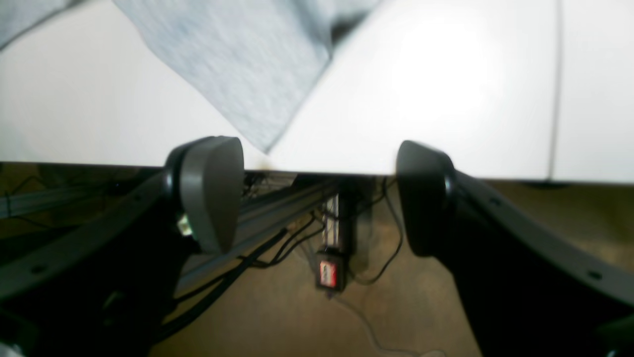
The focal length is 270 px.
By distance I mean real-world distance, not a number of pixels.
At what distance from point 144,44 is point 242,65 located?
8.0cm

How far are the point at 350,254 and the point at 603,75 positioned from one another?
0.86 metres

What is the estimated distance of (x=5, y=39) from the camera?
0.23 meters

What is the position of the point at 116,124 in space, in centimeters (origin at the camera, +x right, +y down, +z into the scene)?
(-15.0, -4.1, 20.2)

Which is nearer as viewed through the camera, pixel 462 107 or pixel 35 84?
pixel 462 107

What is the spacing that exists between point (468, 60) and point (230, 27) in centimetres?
12.9

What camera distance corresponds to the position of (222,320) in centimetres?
122.5

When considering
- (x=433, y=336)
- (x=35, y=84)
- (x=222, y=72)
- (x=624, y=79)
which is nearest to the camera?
(x=624, y=79)

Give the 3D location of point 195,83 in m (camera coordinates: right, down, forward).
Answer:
(-0.078, -0.061, 0.172)

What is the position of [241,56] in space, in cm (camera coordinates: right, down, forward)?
(-4.4, -7.2, 15.8)

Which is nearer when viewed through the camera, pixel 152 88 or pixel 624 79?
pixel 624 79

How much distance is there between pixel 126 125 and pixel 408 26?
0.652 feet

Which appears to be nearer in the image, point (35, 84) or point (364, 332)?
point (35, 84)

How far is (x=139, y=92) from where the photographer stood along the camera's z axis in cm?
18.9

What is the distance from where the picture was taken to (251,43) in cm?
15.5

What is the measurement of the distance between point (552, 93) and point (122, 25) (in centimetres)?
25.3

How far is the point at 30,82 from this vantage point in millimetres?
231

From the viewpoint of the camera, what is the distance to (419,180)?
3.23 inches

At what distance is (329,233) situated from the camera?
0.91 meters

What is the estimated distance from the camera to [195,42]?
0.17m

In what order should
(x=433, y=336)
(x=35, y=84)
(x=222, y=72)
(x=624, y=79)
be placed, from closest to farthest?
(x=624, y=79) < (x=222, y=72) < (x=35, y=84) < (x=433, y=336)

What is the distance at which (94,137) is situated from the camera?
21.2 centimetres

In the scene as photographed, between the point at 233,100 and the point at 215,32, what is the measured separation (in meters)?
0.04
